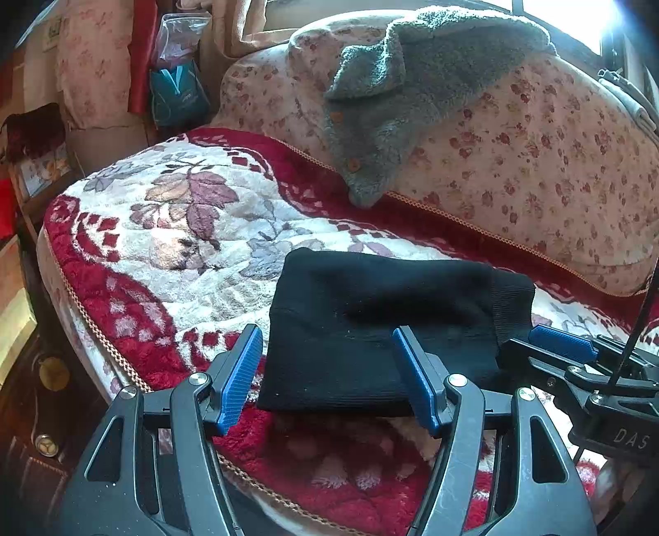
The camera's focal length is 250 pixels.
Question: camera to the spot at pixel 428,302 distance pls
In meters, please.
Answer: about 0.195 metres

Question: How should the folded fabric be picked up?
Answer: Grip it gently through all the layers so it stays folded.

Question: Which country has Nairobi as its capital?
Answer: Kenya

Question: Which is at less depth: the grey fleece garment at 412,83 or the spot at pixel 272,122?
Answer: the grey fleece garment at 412,83

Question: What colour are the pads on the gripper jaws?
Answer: The pads on the gripper jaws are blue.

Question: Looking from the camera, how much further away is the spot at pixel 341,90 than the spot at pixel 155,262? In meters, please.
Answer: about 0.161 metres

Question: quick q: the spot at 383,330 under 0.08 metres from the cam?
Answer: no

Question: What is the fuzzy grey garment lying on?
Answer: It is draped over the floral-patterned back of the sofa.

